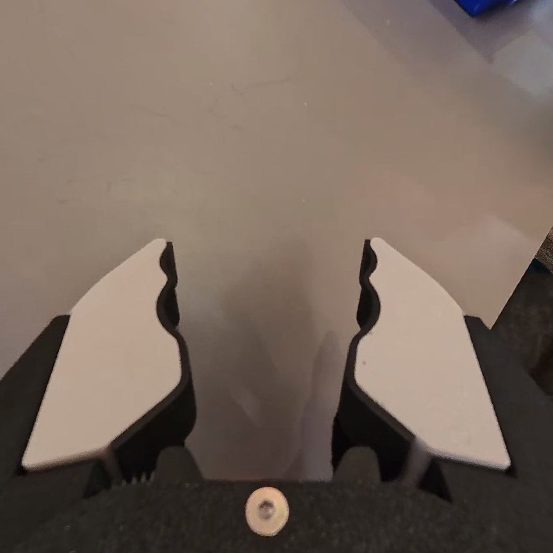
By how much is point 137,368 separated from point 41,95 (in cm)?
18.3

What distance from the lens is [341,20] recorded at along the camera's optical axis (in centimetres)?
26.0

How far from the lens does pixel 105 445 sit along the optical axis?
0.202ft

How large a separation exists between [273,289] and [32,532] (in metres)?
0.141

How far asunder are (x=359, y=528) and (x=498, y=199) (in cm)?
26.0

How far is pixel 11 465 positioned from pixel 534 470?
85 mm

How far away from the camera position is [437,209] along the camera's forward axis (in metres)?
0.230

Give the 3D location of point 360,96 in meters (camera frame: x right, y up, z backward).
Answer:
(0.058, 0.126, -0.242)

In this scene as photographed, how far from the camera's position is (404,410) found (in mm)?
68

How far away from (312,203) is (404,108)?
0.113 metres

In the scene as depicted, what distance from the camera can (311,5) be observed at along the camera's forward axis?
0.842 feet

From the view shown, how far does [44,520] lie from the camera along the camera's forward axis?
0.052m

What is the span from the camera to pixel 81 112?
0.607 feet

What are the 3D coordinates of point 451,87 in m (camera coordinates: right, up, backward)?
(0.136, 0.148, -0.270)

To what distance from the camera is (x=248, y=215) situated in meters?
0.193

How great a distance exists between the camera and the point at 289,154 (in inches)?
8.35

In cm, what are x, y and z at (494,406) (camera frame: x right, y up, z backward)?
(4.1, -2.4, -6.9)
